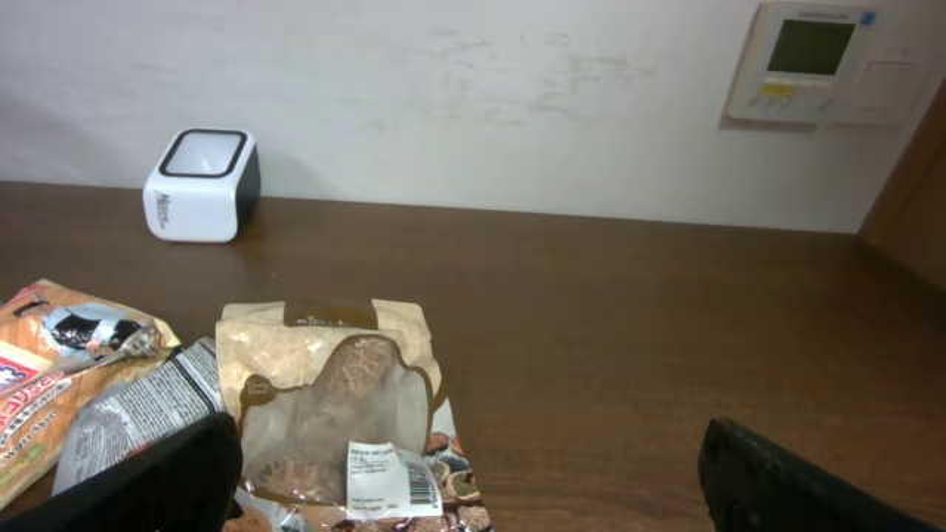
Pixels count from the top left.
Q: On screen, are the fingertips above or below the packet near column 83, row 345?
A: below
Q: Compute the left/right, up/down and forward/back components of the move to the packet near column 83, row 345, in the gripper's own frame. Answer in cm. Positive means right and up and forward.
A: (-23.3, -9.2, 16.6)
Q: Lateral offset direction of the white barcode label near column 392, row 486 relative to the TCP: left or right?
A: left
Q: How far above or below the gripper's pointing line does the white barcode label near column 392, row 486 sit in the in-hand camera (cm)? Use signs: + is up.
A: -12.8
